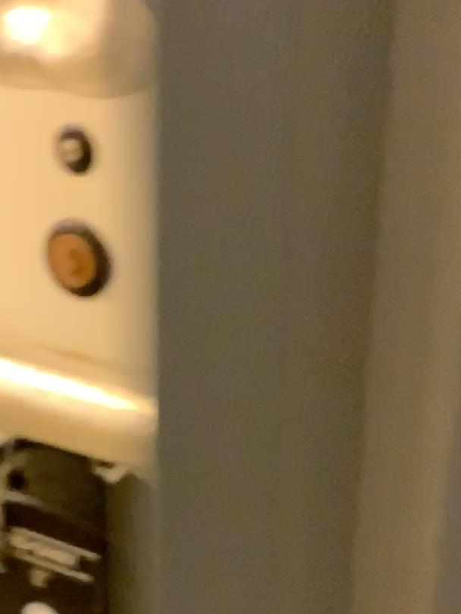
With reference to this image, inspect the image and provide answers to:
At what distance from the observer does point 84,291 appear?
1.57m

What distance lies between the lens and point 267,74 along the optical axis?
5.4 inches

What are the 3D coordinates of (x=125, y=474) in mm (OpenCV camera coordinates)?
(-135, 214, 1564)

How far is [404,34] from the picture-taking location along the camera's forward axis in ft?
0.43

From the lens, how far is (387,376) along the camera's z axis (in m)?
0.15

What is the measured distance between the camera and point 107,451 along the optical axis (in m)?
1.41

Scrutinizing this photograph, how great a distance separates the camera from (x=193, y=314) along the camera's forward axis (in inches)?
6.9

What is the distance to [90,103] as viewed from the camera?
4.89 ft

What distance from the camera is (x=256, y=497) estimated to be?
0.17 metres

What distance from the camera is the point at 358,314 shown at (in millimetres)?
164

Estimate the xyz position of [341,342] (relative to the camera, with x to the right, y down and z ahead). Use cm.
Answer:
(1, 0, 17)
